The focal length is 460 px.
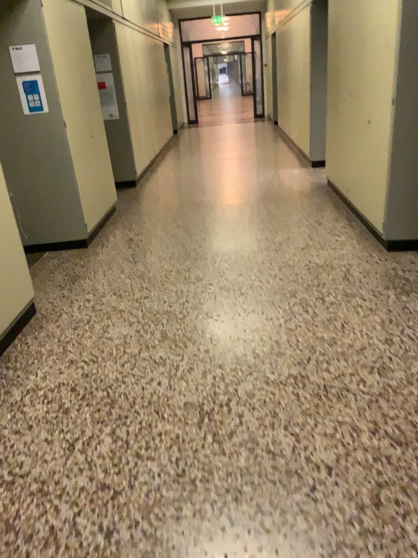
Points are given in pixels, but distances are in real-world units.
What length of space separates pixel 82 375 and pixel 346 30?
3.95 metres

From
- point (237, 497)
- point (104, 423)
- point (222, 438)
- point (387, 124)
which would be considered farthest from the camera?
point (387, 124)

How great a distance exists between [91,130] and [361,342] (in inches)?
132

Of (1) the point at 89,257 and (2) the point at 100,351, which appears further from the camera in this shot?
(1) the point at 89,257

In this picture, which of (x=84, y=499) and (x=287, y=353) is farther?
(x=287, y=353)

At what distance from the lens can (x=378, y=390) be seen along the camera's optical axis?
222 cm

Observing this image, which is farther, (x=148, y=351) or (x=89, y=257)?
(x=89, y=257)

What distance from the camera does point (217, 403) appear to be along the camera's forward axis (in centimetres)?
225

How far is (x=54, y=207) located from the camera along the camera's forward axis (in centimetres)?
426

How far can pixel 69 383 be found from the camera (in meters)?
2.49

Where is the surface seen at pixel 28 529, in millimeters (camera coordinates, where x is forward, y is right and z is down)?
(1682, -655, 934)

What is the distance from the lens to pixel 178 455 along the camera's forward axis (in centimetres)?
195

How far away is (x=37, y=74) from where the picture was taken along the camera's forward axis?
3838 millimetres

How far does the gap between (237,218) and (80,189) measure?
166 cm

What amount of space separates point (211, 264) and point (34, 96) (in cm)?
206

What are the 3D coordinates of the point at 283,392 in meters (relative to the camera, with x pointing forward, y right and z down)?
(2.28, 0.37, 0.59)

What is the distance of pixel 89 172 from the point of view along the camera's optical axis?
4.52 meters

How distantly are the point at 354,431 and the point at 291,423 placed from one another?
0.27 m

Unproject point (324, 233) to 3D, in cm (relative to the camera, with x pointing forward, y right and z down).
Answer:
(437, 110, -37)

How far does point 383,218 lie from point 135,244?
89.2 inches

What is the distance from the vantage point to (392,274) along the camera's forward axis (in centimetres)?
342

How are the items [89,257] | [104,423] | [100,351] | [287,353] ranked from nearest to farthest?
[104,423]
[287,353]
[100,351]
[89,257]

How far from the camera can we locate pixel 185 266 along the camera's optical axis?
388cm
